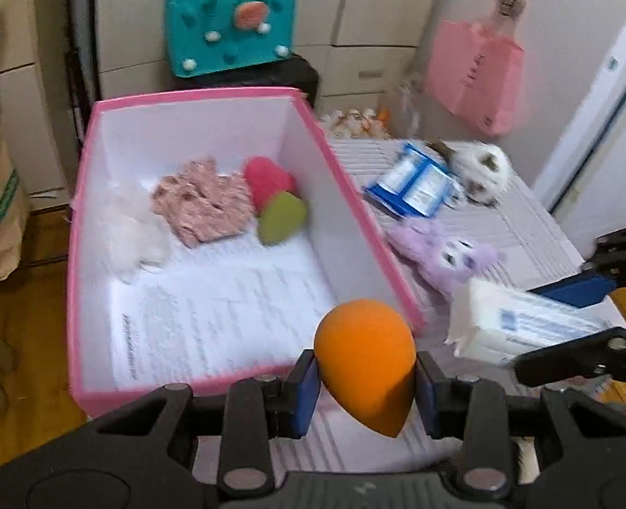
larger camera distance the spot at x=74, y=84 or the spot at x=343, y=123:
the spot at x=343, y=123
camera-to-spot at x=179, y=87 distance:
86 cm
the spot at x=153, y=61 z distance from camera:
89 cm
